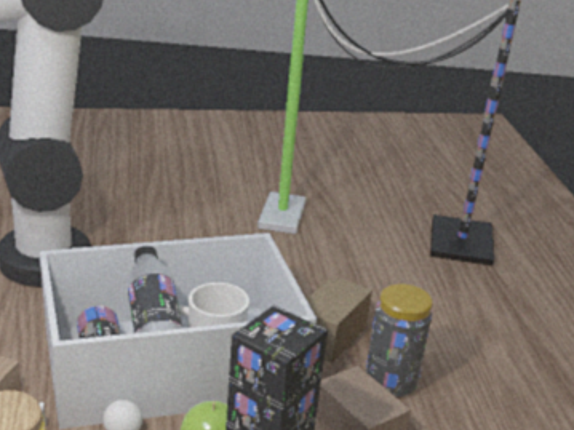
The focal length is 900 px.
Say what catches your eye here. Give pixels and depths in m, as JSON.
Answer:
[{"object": "box", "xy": [272, 395], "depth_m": 0.852}]

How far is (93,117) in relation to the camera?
1800mm

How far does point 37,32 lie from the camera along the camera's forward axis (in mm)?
1122

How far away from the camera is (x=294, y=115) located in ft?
4.628

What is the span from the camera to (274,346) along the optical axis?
0.844m

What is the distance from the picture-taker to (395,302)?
1.062 m

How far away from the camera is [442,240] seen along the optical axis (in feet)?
4.738

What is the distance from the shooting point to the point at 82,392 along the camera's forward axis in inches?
39.09

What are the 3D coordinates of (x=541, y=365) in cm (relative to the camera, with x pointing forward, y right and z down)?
(119.8, 33.8, 20.1)

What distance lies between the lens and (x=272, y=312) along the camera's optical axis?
893mm

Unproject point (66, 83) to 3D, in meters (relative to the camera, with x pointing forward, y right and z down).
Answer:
(1.166, -0.285, -0.168)
